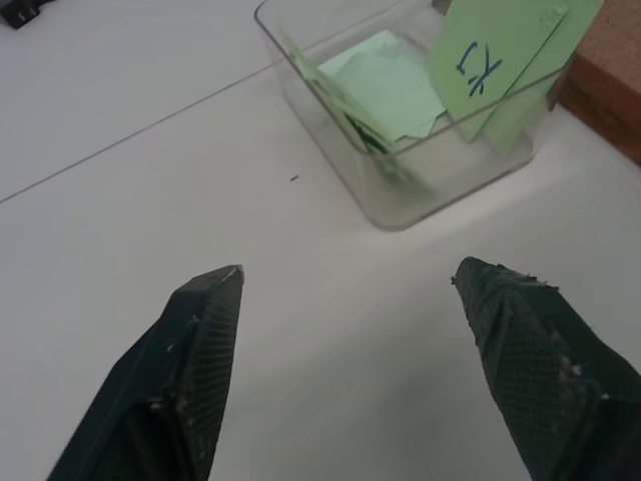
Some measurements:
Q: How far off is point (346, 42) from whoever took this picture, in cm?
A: Looks like 26.2 centimeters.
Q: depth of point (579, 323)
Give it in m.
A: It's about 0.066 meters away.
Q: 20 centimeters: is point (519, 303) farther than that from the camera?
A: No.
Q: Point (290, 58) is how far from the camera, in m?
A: Estimated at 0.210 meters.
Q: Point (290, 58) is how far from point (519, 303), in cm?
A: They're about 18.4 centimeters apart.
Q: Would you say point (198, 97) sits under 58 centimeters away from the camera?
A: Yes.
